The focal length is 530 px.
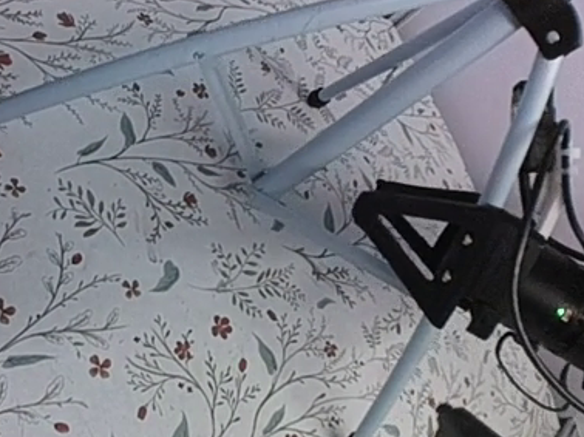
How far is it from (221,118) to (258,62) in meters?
0.110

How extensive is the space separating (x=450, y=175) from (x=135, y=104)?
0.493 metres

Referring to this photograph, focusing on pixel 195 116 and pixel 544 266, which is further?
pixel 195 116

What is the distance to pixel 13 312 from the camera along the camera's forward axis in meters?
0.247

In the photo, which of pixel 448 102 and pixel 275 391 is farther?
pixel 448 102

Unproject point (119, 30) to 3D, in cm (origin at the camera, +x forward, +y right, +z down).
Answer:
(39.1, -13.8, -15.3)

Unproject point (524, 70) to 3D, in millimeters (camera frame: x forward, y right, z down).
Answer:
(749, 369, -221)

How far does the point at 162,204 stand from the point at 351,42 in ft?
1.451

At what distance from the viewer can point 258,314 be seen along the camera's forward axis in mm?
371

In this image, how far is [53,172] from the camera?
0.983 ft

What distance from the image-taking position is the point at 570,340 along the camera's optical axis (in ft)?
0.903

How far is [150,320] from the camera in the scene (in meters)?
0.308

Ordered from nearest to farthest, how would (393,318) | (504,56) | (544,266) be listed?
(544,266), (393,318), (504,56)

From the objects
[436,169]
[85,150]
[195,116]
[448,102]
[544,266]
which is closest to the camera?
[544,266]

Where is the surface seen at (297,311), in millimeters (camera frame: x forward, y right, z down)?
(400, 5, 71)

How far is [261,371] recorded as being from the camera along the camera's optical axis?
352mm

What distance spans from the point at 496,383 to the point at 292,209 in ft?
1.142

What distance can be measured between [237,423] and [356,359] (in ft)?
0.451

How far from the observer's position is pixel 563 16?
0.226 meters

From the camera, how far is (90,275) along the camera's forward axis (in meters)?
0.291

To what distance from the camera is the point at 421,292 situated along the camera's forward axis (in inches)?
10.38

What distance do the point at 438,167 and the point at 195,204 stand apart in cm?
43.3

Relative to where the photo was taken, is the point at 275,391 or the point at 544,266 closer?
the point at 544,266
